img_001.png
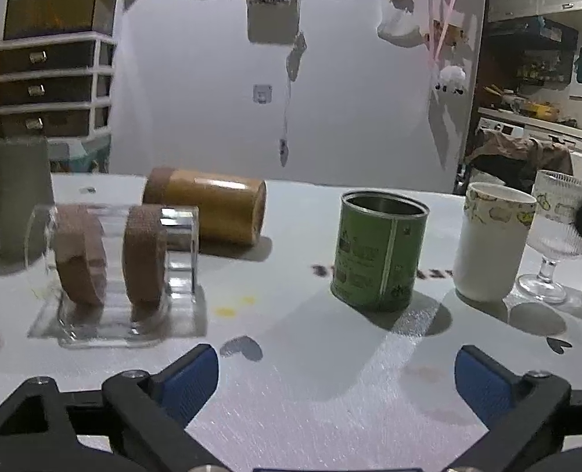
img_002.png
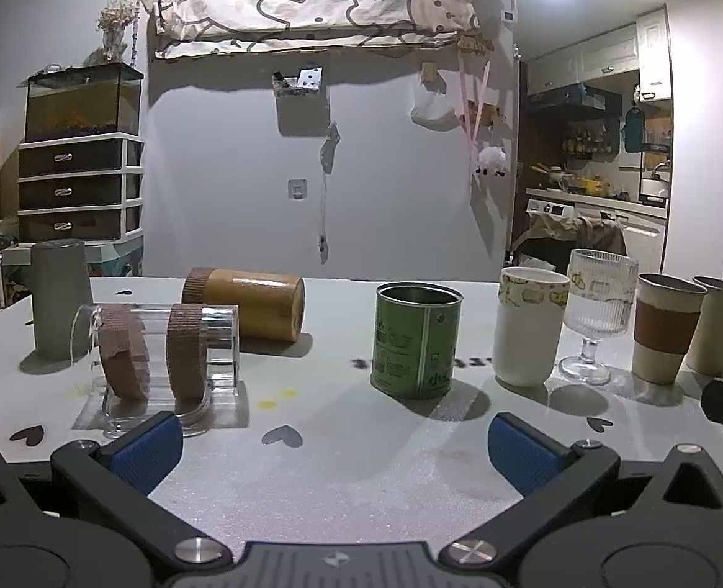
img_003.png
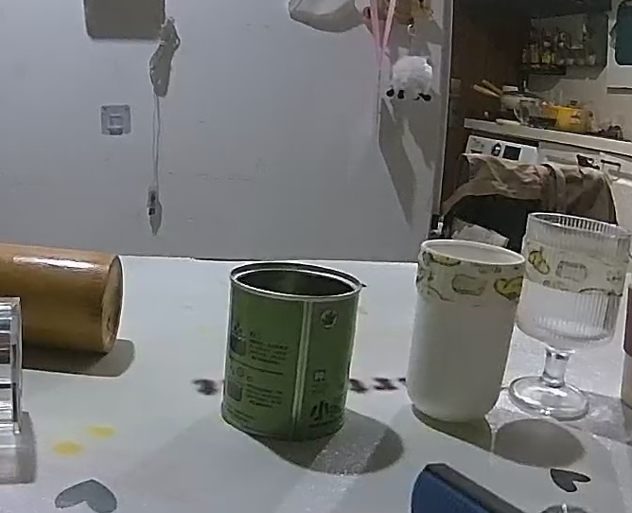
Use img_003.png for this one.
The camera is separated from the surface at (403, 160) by 1.448 m.
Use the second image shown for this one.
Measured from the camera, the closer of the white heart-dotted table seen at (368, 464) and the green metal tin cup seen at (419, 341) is the white heart-dotted table.
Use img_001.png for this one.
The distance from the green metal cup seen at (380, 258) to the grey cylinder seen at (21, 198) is 0.343 m.
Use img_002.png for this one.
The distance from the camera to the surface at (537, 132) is 3.409 m.
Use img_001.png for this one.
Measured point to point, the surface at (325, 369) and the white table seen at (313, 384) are 0.018 m apart.
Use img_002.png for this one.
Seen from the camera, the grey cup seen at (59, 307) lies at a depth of 0.388 m.
